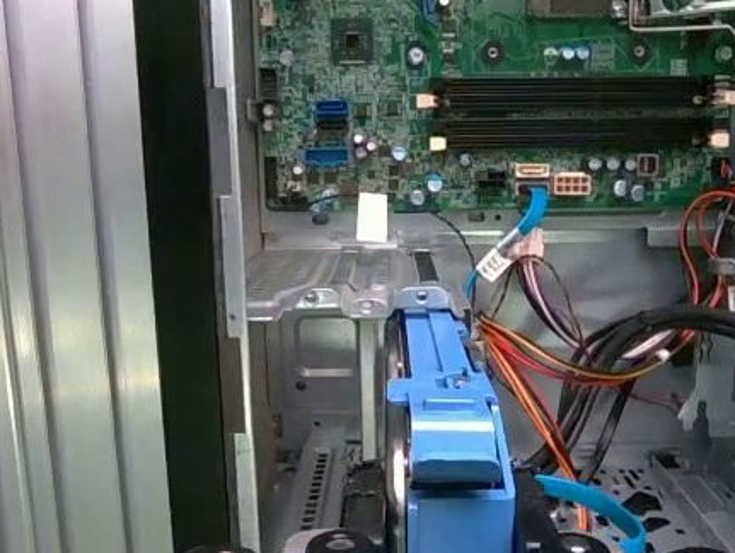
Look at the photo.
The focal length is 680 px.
spatial distance the spot at (502, 53) to the spot at (425, 58) (metres): 0.04
lens-to-spot at (502, 53) distance (metres): 0.33
depth at the spot at (341, 461) (metres): 0.36
the spot at (425, 58) depth estimate (metres): 0.33
the spot at (538, 16) distance from viewpoint (metres): 0.33
the spot at (434, 415) depth estimate (metres): 0.14
depth of the spot at (657, 548) (metres): 0.30
the spot at (611, 202) depth (metres): 0.35
